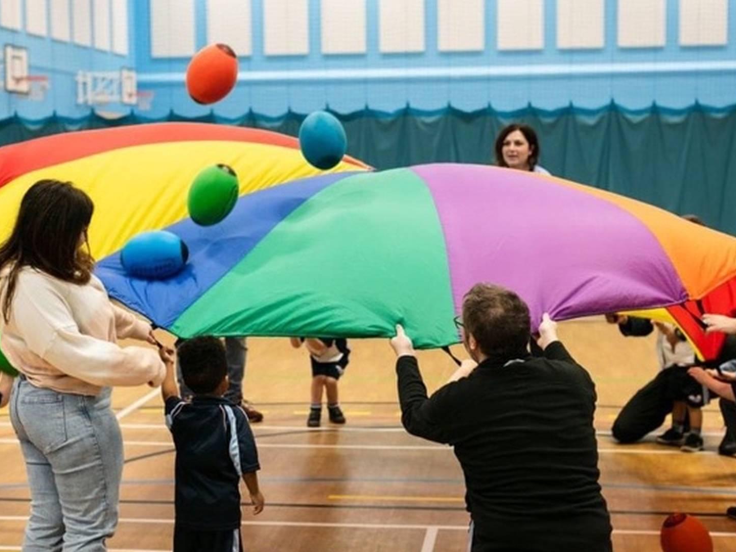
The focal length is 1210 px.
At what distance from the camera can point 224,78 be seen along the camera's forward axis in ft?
15.7

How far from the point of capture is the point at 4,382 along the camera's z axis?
426 centimetres

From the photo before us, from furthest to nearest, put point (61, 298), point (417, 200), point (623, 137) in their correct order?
point (623, 137)
point (417, 200)
point (61, 298)

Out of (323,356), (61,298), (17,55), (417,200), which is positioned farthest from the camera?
(17,55)

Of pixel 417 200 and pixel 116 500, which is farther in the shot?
pixel 417 200

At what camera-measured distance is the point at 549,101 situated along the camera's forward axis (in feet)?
60.4

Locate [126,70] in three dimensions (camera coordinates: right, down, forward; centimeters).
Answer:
(-382, -325, 1908)

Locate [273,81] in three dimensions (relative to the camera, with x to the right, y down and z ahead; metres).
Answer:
(-1.48, -3.03, 18.85)

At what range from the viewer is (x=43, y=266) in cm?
350

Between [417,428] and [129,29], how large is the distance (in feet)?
56.4

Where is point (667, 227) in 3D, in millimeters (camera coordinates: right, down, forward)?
(1105, -180, 4493)

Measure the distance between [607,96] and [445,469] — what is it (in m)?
13.1

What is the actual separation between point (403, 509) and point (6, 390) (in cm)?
197

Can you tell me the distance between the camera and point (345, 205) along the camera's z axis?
458 cm

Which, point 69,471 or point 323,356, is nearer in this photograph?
point 69,471

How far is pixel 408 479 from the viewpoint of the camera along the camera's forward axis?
5.97 metres

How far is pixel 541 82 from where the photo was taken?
18.4 metres

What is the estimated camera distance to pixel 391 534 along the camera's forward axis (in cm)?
506

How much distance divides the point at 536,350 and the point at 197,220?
4.59 ft

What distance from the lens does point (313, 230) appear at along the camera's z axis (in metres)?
4.40

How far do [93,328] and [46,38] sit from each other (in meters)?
15.2

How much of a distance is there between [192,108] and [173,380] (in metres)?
15.8

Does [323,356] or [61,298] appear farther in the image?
[323,356]
